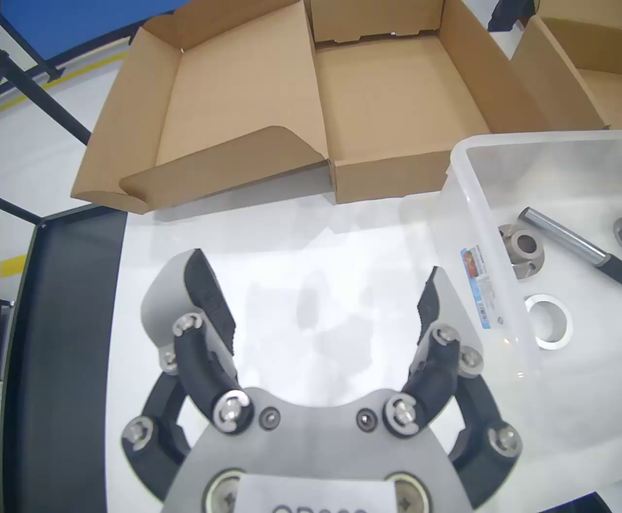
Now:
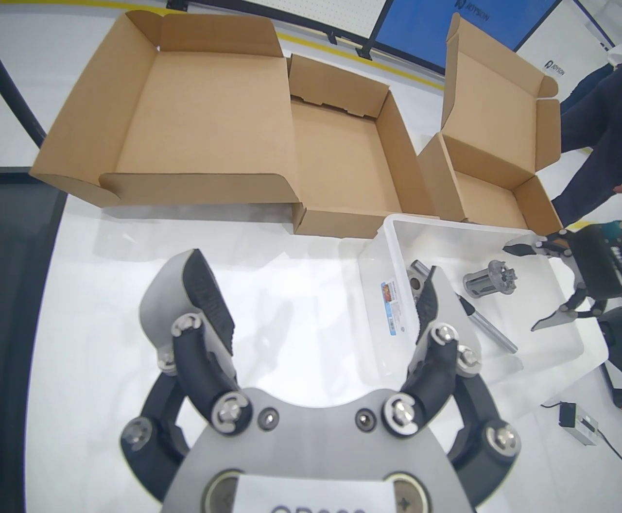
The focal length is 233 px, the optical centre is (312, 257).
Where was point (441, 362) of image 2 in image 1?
on the gripper
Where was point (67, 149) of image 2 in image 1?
[104, 167]
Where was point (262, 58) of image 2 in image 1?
[278, 12]
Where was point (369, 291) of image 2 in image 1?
[448, 261]
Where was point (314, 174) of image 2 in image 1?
[359, 123]
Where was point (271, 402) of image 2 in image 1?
on the gripper
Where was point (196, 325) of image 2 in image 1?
on the gripper
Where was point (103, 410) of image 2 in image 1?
hidden
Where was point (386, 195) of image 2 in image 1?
[464, 122]
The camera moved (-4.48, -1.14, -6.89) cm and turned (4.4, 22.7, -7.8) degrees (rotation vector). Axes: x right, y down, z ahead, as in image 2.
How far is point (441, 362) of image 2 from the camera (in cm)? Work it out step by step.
Same point in image 1: it moves with the camera, so can't triangulate
Depth by eye: about 7.3 cm
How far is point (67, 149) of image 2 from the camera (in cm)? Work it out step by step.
Same point in image 1: (104, 167)
Lens distortion: too large to triangulate
Depth by eye: about 21.5 cm
